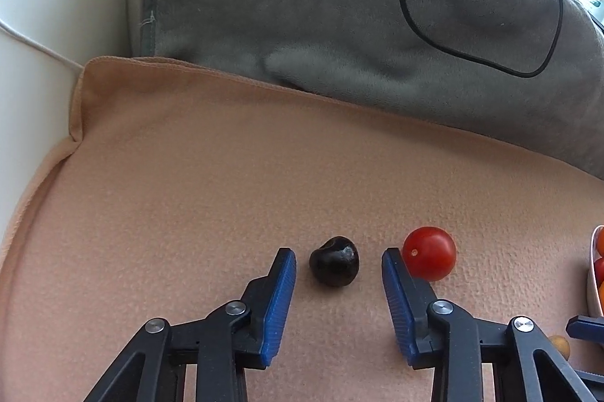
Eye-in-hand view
If this photo were mirrored horizontally, which would appear on the right, the dark cherry at (335, 261) or the red cherry tomato at (428, 249)?
A) the dark cherry
B) the red cherry tomato
=> A
Using clock directions with 12 straight ahead, is the peach cloth at (185, 172) nearer 3 o'clock or 9 o'clock for someone in front of the camera facing it?
A) 3 o'clock
B) 9 o'clock
=> A
Looking through the camera, which side of the red cherry tomato at (428, 249) does the dark cherry at (335, 261) sit on, right or left?
A) right
B) left
=> B
